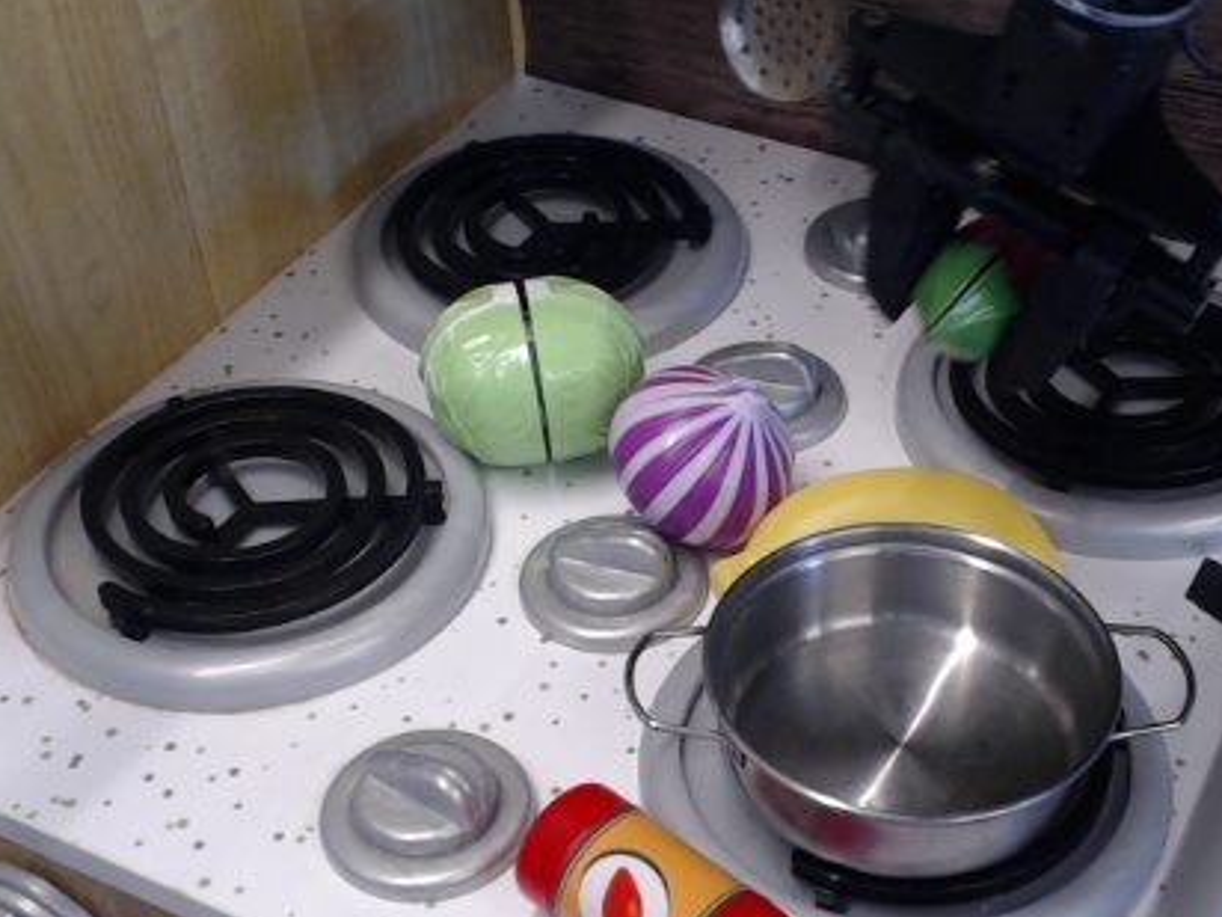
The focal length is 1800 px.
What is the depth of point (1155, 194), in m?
0.397
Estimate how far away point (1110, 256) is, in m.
0.405
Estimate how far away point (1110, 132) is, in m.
0.395
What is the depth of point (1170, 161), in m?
0.403
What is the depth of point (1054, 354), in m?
0.431
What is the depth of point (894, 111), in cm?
42.4
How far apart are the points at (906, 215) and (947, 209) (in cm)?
2.6
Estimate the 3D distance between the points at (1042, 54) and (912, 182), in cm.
4.9
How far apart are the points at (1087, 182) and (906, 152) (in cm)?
4.4
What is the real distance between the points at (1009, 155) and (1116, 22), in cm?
4.7
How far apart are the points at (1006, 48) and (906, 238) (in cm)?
6.0
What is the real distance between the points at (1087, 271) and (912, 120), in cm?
5.4
